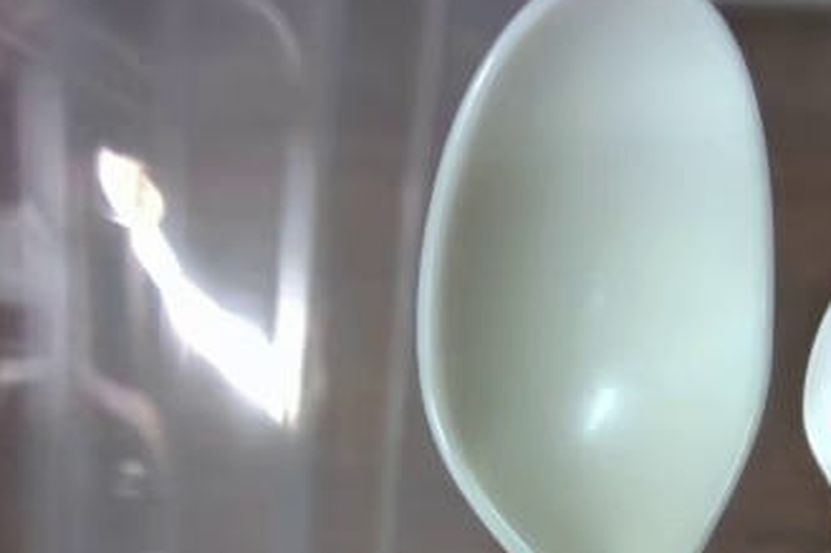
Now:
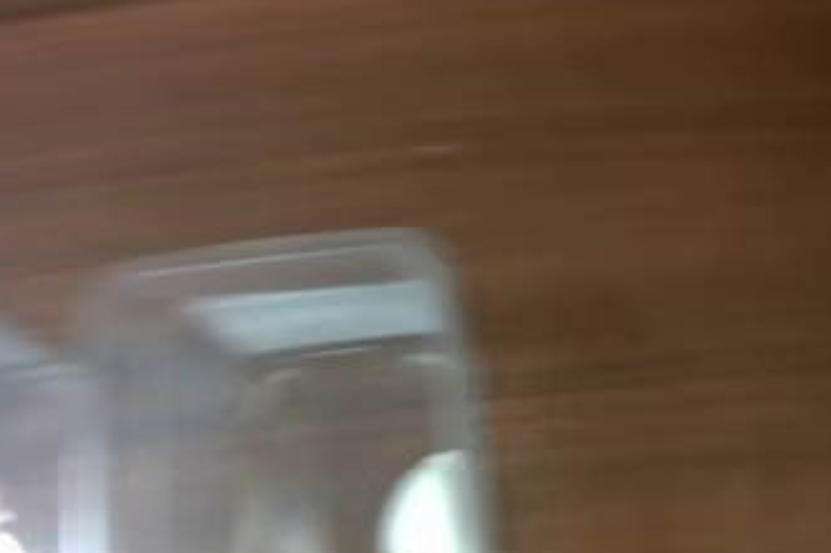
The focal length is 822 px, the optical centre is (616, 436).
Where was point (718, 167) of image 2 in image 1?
out of view
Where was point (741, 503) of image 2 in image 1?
out of view
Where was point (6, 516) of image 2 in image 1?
[167, 217]
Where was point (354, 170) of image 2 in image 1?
out of view
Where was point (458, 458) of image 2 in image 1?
out of view
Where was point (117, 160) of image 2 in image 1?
out of view
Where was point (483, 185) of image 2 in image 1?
out of view
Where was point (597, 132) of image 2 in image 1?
out of view
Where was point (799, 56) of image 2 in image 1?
out of view
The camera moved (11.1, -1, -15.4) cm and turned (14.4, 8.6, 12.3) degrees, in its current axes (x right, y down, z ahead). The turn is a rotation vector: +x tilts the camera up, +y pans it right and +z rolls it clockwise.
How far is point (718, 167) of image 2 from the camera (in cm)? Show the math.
Match in image 1: out of view, so can't triangulate
Estimated depth ≈ 39.9 cm
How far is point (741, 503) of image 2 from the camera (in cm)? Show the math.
Match in image 1: out of view, so can't triangulate
Estimated depth ≈ 37.2 cm
